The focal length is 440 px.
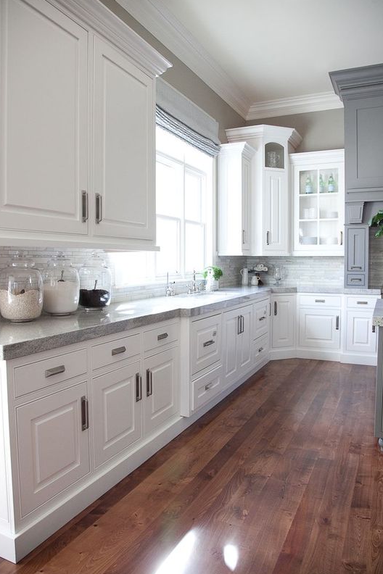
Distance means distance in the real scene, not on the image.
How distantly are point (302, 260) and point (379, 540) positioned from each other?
4003 millimetres

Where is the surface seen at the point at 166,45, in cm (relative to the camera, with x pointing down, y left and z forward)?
(-206, 21, 374)

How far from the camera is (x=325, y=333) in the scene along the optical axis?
16.8 ft

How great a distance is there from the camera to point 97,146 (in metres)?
2.33

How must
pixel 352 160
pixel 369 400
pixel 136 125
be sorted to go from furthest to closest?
pixel 352 160 > pixel 369 400 > pixel 136 125

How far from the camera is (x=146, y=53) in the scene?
268 centimetres

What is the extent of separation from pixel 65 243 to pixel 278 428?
2.01 metres

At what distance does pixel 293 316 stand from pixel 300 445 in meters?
2.48

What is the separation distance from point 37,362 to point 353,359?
13.3 ft

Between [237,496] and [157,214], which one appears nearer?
[237,496]

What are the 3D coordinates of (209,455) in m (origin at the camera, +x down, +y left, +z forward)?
(1.03, -0.11, 2.73)

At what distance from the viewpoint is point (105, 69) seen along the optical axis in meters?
2.38

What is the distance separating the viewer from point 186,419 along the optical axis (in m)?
3.13

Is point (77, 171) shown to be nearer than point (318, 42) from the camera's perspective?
Yes

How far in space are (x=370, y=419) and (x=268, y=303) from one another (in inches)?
74.4

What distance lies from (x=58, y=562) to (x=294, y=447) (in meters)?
1.61

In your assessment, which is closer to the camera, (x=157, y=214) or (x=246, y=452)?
(x=246, y=452)

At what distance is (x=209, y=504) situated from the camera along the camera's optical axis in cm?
219

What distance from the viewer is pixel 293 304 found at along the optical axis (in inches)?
204

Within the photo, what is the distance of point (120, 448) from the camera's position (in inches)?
93.6

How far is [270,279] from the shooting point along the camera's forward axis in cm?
573

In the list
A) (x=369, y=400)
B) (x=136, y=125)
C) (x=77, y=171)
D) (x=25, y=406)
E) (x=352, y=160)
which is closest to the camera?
(x=25, y=406)

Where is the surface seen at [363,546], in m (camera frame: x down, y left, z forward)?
(1.10, -0.73, 1.89)
